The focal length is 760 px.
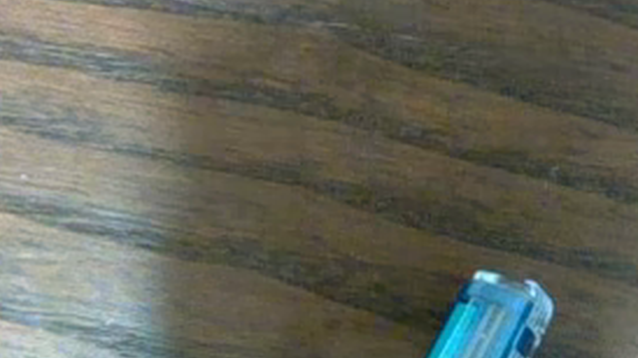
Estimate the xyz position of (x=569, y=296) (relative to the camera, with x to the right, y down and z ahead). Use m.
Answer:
(0.033, 0.016, 0.097)

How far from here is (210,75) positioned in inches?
3.94

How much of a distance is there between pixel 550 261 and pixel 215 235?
44 millimetres

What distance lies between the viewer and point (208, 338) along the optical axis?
103 mm

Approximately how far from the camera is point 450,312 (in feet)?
0.306

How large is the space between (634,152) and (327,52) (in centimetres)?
4.2

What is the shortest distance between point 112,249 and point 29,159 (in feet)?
0.053

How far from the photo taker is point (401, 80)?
97mm

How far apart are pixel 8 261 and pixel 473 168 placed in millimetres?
64

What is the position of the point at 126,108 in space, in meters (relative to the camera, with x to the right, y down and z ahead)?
(-0.025, -0.009, 0.102)

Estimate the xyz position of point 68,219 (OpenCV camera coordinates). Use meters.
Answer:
(-0.033, 0.006, 0.104)

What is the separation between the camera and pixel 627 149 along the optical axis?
95mm

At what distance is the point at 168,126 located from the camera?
101 millimetres

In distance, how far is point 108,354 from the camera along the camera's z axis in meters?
0.105

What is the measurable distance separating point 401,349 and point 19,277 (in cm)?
5.2

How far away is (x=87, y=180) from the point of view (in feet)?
0.338

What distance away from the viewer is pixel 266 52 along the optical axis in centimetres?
9.9
